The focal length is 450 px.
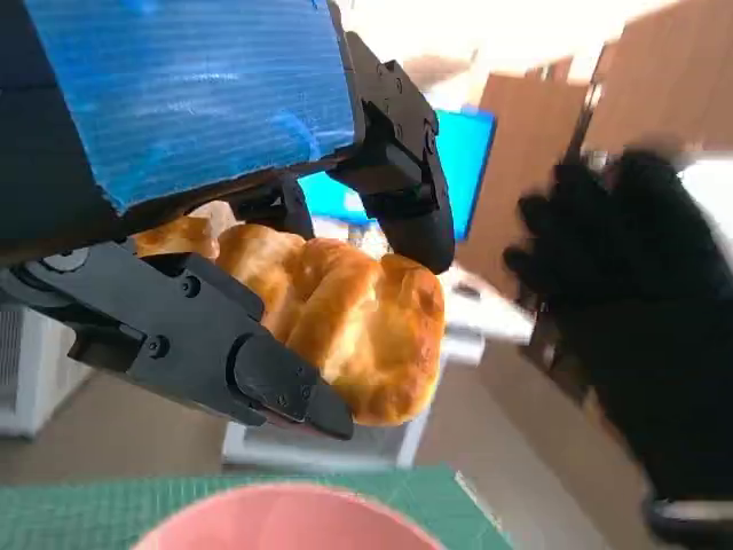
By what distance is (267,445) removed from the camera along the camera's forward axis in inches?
54.34

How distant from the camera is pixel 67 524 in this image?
31.8 centimetres

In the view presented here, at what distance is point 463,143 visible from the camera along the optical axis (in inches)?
50.06

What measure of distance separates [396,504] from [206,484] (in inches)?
7.16

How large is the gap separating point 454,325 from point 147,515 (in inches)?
34.86

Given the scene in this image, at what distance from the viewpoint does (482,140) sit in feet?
4.208

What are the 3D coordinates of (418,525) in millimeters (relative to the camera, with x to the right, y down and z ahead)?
(50, 232, 419)

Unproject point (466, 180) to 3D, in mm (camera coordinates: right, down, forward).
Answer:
(293, -281, 1294)

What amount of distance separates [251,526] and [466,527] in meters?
0.251

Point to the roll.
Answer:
(349, 321)

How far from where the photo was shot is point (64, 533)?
0.311 m

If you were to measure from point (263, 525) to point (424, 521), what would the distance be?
0.673 feet

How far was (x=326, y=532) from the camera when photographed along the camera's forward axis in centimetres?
28.8

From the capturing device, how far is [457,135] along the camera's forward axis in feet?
4.143

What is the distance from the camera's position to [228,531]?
26.1cm
